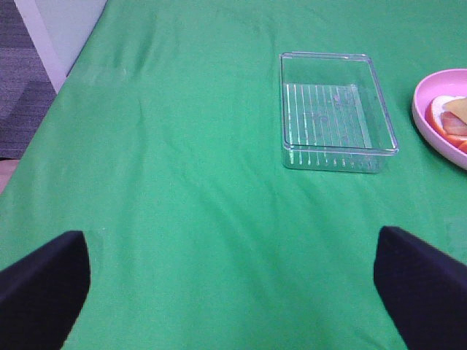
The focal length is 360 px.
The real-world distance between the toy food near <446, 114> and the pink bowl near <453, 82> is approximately 0.097 m.
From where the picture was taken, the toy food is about 0.490 m away.
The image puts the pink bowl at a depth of 0.552 m.
